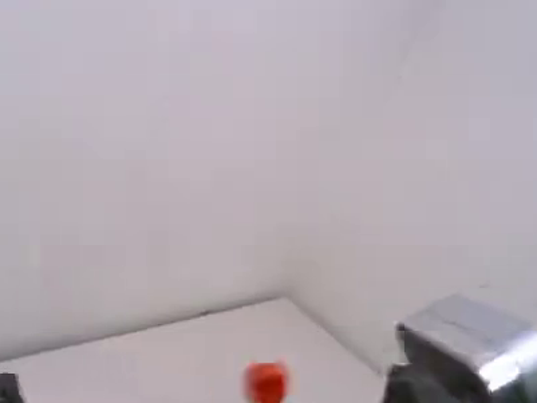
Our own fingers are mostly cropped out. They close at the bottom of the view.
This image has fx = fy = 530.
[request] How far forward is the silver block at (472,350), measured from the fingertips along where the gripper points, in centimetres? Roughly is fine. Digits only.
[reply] 4
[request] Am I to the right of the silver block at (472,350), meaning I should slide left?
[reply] No
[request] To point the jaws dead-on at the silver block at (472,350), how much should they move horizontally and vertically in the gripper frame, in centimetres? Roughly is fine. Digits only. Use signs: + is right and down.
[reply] 7, 3
